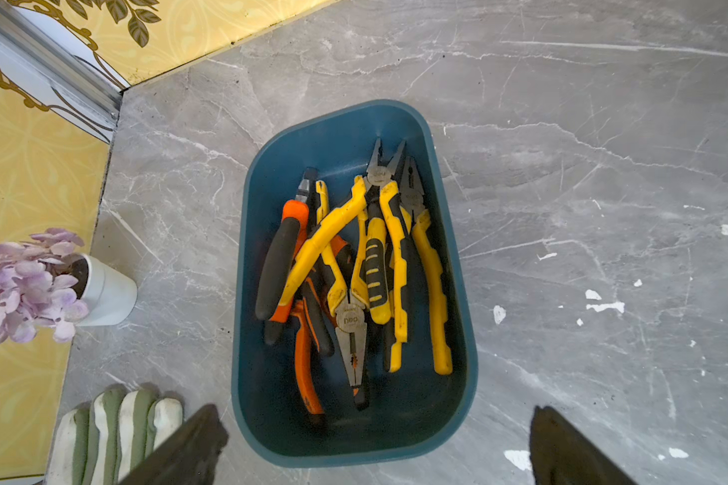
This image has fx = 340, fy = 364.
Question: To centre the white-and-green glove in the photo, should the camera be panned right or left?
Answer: Left

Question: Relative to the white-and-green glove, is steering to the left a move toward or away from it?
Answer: Toward

